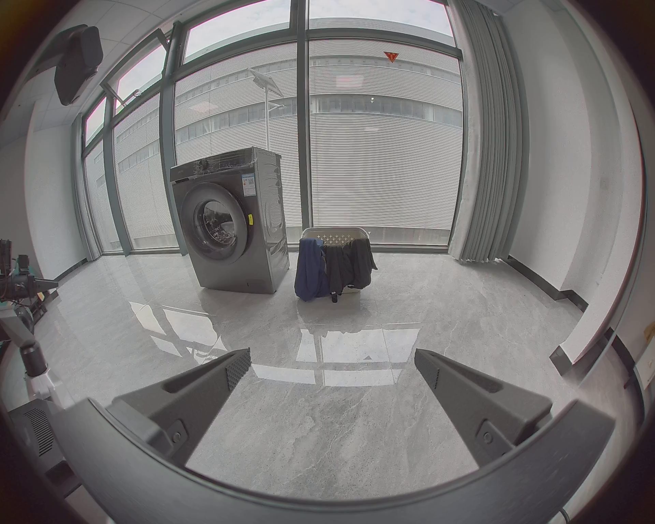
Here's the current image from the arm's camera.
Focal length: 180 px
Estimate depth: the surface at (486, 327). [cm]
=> Maybe 72.8 centimeters.
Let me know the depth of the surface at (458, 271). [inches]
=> The depth is 50.7 inches.
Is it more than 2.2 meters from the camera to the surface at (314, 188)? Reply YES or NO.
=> NO
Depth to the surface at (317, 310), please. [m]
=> It's roughly 0.951 meters from the lens.
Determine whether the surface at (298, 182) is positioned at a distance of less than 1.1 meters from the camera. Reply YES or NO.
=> NO
